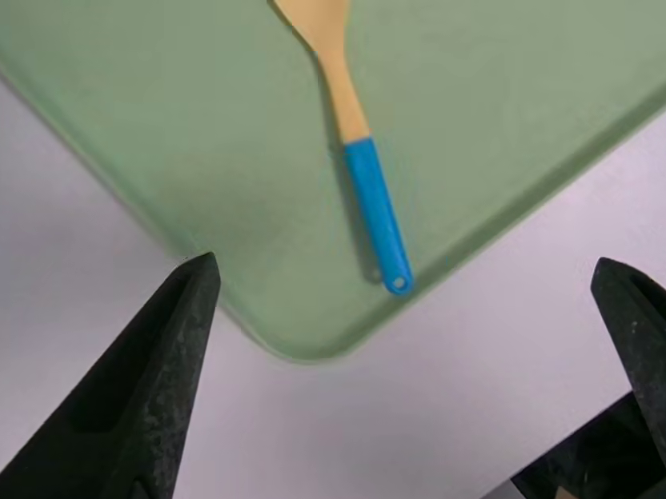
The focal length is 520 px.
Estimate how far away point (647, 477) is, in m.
0.444
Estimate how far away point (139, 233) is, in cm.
24.9
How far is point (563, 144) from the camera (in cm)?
26.1
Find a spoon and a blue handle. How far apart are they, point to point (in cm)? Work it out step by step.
Spoon: pixel (310, 22), depth ~ 22.5 cm
Blue handle: pixel (359, 150), depth ~ 23.6 cm
Offset across the image ~ 5.8 cm
Depth offset = 23.6 - 22.5 = 1.1 cm
Total distance = sqrt(offset across the image**2 + depth offset**2) = sqrt(5.8**2 + 1.1**2) = 5.9 cm
